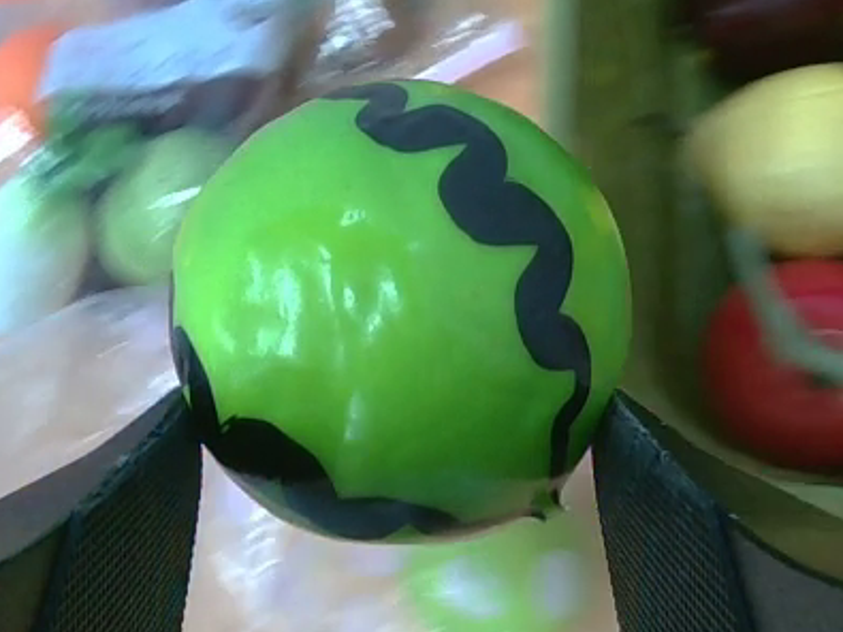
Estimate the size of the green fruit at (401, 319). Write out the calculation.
Physical size ≈ 7.1 cm
Edge pixels: (401, 82), (401, 539)
Size in pixels = 539 - 82 = 457 px
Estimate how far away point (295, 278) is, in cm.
11.3
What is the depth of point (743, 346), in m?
0.290
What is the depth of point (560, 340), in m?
0.118
